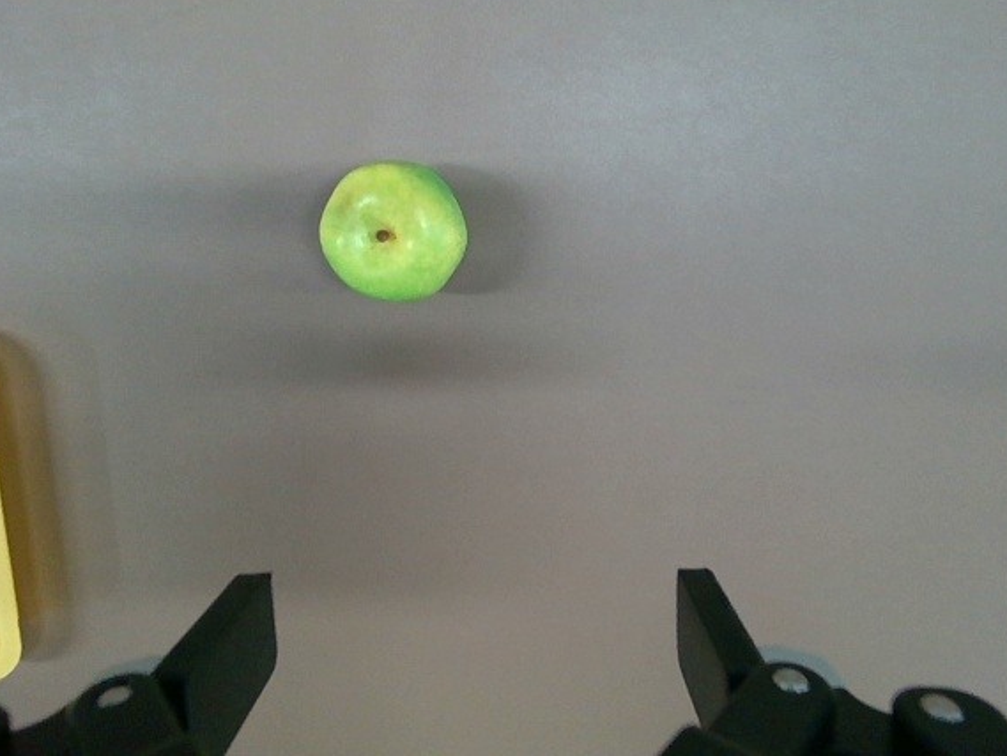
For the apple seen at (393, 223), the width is 0.079 metres.
